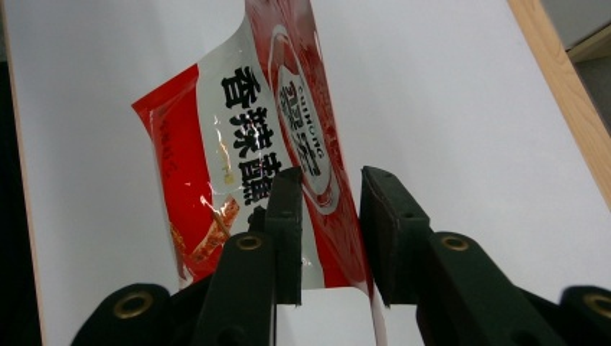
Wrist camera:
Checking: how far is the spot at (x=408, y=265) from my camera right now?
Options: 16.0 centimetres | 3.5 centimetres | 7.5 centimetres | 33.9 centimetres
7.5 centimetres
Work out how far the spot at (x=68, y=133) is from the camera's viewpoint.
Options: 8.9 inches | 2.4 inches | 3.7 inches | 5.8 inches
8.9 inches
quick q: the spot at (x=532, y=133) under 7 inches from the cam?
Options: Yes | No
No
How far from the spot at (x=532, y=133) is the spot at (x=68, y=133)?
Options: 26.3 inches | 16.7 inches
16.7 inches
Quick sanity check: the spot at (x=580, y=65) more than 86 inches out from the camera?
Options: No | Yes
No
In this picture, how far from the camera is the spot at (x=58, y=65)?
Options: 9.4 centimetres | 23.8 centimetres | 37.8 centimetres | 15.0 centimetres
23.8 centimetres
